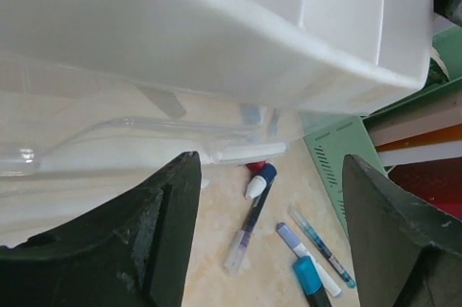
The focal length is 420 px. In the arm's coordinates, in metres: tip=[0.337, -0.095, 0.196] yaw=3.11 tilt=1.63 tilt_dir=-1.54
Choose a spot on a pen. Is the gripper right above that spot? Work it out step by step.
Pen: pixel (239, 243)
Where the gripper would land: (22, 293)
Offset right in the image ≈ 0.169 m
Offset up in the image ≈ 0.097 m
Image right, in the arm's axes = (cos(yaw), sin(yaw)) = (cos(3.11), sin(3.11)) = (-1.000, 0.032)
Image up, in the arm's axes = (-sin(yaw), cos(yaw)) = (-0.032, -1.000)
Move = offset right * image right + offset up * image up = 0.169 * (-1.000, 0.032) + 0.097 * (-0.032, -1.000) = (-0.172, -0.092) m
Goal = tip + move = (0.337, -0.095) + (-0.172, -0.092) = (0.165, -0.187) m
Length of the move = sqrt((-0.172)^2 + (-0.092)^2) = 0.195 m
Lined up (within 0.02 m)? 0.195 >= 0.02, so no
